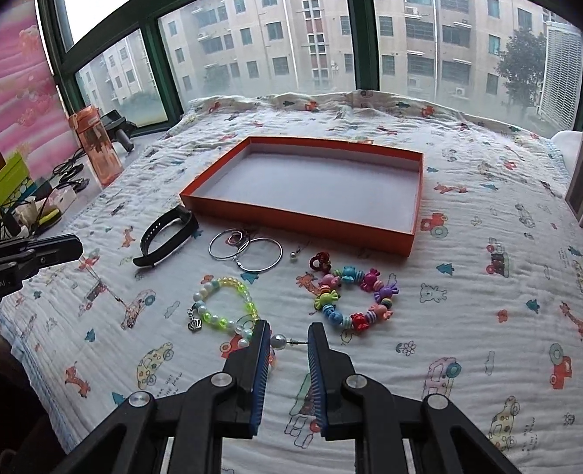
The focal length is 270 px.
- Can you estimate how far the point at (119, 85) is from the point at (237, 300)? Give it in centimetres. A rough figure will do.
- 104 centimetres
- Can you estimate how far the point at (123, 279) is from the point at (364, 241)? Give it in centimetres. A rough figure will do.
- 28 centimetres
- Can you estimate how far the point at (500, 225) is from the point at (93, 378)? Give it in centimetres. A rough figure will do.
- 49 centimetres
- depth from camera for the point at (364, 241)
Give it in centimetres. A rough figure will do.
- 26 centimetres
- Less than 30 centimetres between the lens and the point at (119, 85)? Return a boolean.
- false
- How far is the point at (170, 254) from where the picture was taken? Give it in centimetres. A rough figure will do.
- 30 centimetres
